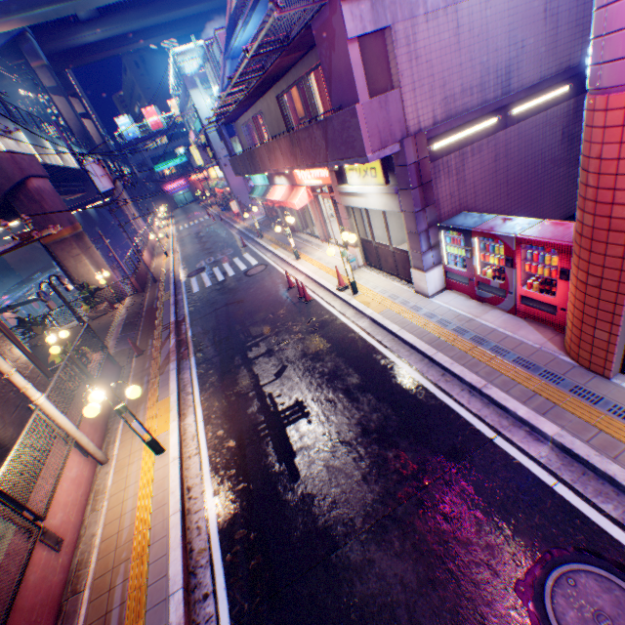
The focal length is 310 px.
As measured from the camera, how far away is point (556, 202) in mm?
10312

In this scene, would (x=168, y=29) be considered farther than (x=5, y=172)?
Yes

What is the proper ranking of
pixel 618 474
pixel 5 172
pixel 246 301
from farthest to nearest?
1. pixel 5 172
2. pixel 246 301
3. pixel 618 474

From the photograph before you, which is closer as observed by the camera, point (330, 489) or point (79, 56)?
point (330, 489)

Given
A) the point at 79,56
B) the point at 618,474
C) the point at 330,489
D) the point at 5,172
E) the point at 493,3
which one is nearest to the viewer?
the point at 618,474

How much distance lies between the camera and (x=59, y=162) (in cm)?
2527

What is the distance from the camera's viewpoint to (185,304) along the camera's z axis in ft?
54.9

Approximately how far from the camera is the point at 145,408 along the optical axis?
940cm

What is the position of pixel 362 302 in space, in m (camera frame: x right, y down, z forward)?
(1.68, -0.34, 10.47)

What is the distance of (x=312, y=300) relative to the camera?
40.2ft

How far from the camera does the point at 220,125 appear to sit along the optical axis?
18766 millimetres

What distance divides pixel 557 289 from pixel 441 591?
18.6 ft

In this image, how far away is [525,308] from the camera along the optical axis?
718 centimetres

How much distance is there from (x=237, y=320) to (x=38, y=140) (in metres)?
23.9

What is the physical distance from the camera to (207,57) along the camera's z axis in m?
23.8

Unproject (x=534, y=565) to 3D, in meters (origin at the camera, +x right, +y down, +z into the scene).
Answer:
(2.85, 3.26, 4.02)

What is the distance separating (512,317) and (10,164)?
22.9 metres

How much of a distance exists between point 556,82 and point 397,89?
16.6 feet

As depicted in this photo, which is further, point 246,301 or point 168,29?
point 168,29

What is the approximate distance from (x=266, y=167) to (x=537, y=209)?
36.6 ft

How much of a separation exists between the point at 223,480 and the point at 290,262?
11.4 m

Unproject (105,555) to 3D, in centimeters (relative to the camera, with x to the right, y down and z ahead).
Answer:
(-386, 454, 584)

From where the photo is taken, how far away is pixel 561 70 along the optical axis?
8523 mm
